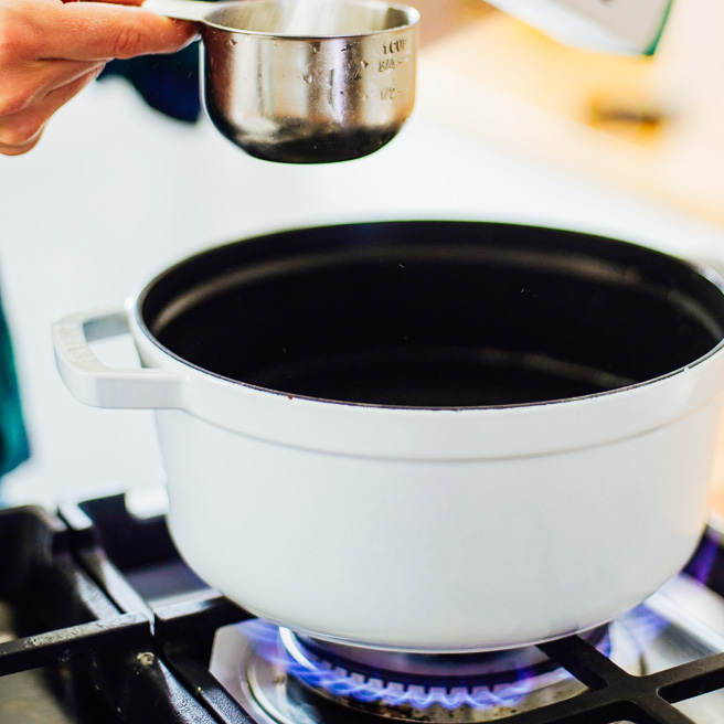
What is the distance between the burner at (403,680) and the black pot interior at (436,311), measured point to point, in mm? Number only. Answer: 196
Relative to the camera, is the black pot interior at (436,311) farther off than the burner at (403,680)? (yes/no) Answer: yes
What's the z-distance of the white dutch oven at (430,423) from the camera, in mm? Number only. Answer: 659
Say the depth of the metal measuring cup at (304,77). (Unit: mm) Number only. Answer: 760
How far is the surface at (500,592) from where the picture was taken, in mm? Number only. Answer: 688
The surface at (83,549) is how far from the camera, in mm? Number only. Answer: 807
